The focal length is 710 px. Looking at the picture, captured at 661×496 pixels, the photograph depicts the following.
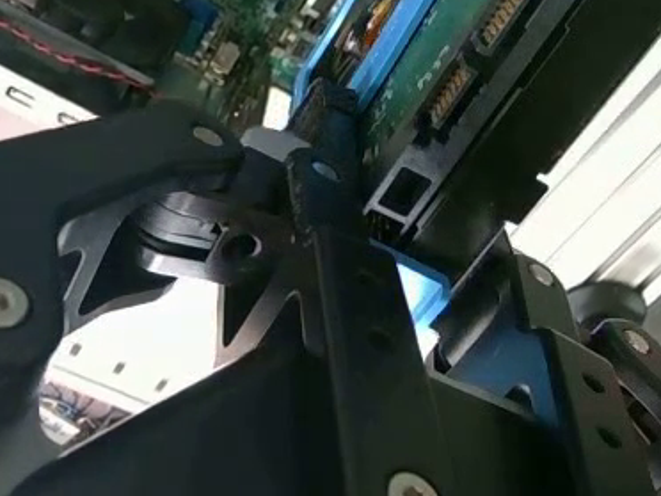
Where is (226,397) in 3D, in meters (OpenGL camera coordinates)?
(-0.011, -0.015, -0.075)

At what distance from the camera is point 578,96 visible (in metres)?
0.113

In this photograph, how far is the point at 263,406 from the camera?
7.6cm

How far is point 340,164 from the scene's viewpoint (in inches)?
4.92

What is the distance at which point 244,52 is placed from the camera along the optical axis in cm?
42.5

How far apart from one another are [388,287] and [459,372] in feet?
0.125

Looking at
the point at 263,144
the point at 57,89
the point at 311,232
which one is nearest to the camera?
the point at 311,232

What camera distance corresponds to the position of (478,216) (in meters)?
0.125

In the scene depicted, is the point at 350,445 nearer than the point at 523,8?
Yes

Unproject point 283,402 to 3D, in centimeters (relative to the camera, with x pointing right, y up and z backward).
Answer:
(-0.5, -1.7, -7.8)

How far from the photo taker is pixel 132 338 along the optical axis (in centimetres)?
60.7

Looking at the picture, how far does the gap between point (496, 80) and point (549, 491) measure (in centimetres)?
6.3

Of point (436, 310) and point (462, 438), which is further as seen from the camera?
point (436, 310)

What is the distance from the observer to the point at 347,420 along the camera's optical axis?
7.0cm

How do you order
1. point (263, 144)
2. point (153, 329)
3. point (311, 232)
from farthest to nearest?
point (153, 329) → point (263, 144) → point (311, 232)

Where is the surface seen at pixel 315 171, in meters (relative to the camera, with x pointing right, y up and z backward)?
(-0.002, 0.013, -0.117)

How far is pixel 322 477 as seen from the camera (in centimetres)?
6.8

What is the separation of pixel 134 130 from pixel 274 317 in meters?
0.034

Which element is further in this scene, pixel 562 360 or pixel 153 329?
pixel 153 329

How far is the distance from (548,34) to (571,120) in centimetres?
1.6

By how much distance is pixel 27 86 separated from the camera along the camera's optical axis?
11.08 inches

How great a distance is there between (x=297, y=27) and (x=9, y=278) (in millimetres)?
313
